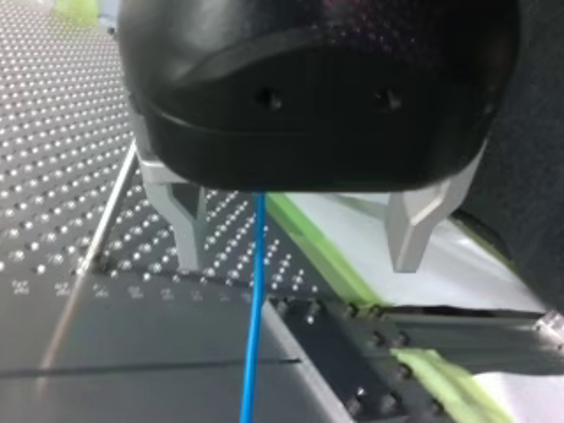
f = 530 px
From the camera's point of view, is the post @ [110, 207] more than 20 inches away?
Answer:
no
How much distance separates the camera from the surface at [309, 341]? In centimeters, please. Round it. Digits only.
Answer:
33
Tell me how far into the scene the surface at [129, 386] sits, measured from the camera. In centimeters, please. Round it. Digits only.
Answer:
23
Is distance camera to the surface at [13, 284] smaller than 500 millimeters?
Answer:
yes
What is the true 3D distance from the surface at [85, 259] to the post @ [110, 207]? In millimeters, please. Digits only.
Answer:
36
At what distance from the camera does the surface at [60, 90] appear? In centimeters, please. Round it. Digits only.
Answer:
52
